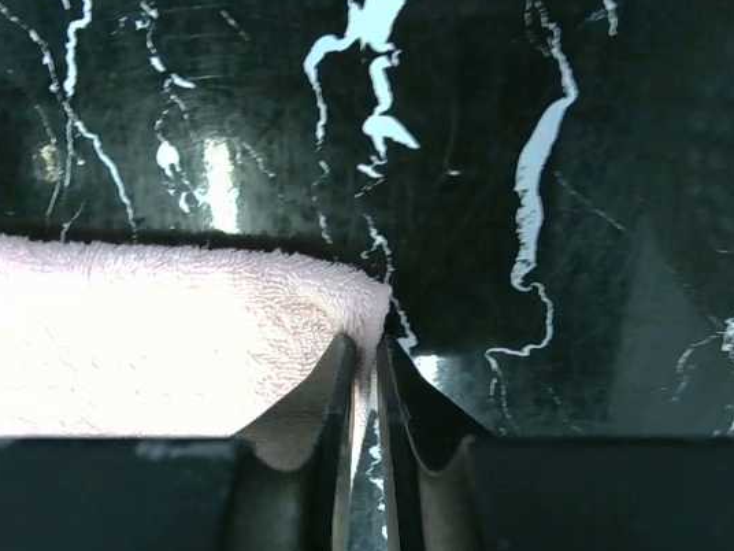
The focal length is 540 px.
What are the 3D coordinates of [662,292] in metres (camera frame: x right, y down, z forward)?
(0.077, 0.004, 0.138)

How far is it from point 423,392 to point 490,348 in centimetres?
5.4

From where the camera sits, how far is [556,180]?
0.427 ft

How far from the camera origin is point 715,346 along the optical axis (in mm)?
142

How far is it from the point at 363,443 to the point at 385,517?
0.030 meters

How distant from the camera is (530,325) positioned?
0.477 ft

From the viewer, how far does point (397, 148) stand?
0.132 meters

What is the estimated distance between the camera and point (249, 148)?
13.5cm

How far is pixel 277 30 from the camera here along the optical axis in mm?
124

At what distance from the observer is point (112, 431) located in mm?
166

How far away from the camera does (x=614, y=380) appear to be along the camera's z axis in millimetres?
149

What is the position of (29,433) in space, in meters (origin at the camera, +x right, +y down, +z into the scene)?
(-0.107, 0.050, 0.169)

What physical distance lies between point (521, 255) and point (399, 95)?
0.051 metres

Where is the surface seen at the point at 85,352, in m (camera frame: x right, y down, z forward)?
(-0.082, 0.023, 0.155)

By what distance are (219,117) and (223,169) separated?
0.013 m

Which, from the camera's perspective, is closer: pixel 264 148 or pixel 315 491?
pixel 315 491

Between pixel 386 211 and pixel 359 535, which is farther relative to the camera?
pixel 359 535

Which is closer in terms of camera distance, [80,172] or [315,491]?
[315,491]

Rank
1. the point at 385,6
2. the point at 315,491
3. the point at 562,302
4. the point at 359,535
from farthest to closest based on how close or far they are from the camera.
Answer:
1. the point at 359,535
2. the point at 562,302
3. the point at 385,6
4. the point at 315,491

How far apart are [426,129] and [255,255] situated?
56 mm

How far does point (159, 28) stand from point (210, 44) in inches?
0.50

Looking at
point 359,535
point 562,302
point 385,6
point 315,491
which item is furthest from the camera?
point 359,535

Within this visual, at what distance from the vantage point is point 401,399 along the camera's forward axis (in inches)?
3.85
